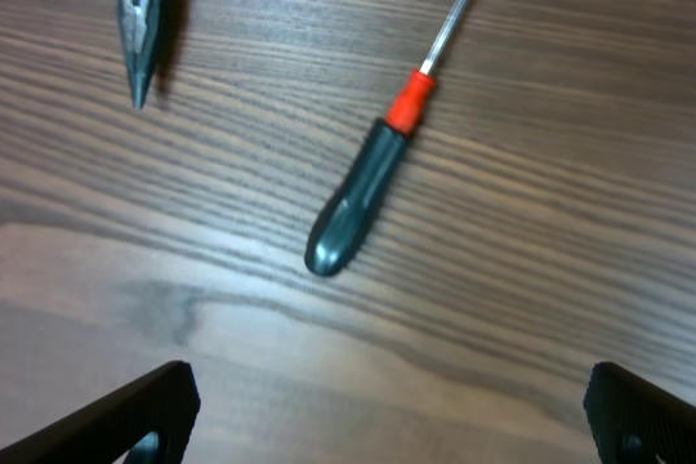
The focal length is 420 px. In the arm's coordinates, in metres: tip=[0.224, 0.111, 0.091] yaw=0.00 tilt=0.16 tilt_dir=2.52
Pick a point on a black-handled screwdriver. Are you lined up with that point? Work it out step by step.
Black-handled screwdriver: at (364, 192)
Spot straight below the gripper: (423, 225)
Error right in the picture ≈ -0.024 m
Error up in the picture ≈ 0.018 m
Picture right, in the arm's axes = (cos(yaw), sin(yaw)) = (cos(0.00), sin(0.00)) = (1.000, 0.000)
Picture up, in the arm's axes = (-sin(yaw), cos(yaw)) = (0.000, 1.000)
Move = error right × picture right + error up × picture up = -0.024 × (1.000, 0.000) + 0.018 × (0.000, 1.000) = (-0.024, 0.018) m
New position = tip + move = (0.224, 0.111) + (-0.024, 0.018) = (0.200, 0.129) m
Length of the move = √((-0.024)² + 0.018²) = 0.030 m
Lined up (within 0.02 m)? 0.030 ≥ 0.02, so no
